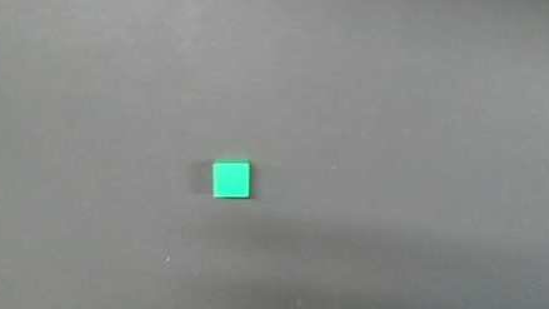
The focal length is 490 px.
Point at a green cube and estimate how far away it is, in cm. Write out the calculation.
Position in the image: (231, 174)
Edge pixels: (231, 160), (231, 197)
Size in pixels = 197 - 160 = 37 px
Actual size ≈ 3.9 cm
Distance from the camera = focal length * actual size / size in pixels = 490 * 3.9 / 37 = 51.6 cm
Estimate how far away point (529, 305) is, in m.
0.565
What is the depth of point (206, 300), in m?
0.562
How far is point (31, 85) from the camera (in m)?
0.509
